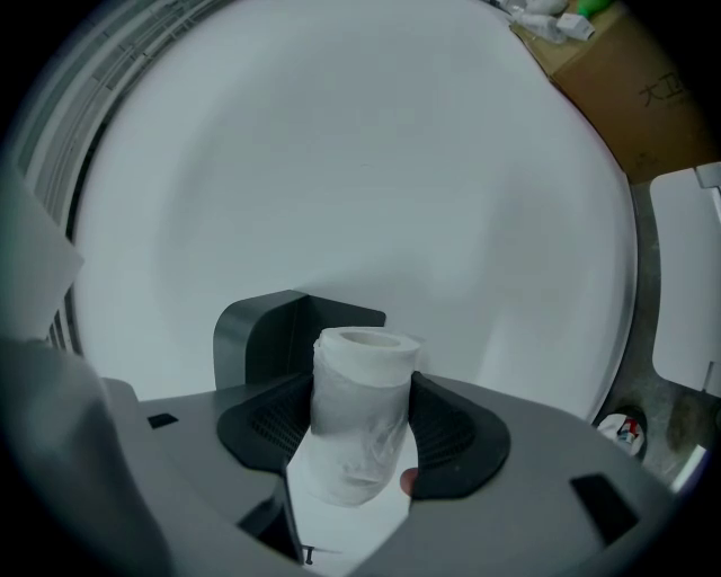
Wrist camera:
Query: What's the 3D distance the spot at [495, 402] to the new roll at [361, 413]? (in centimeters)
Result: approx. 5.7 centimeters
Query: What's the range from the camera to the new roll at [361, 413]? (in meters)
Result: approx. 0.070 meters
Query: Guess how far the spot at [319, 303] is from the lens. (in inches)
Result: approx. 5.4 inches
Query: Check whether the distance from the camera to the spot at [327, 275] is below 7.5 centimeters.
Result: nope
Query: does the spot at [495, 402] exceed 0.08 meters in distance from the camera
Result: nope
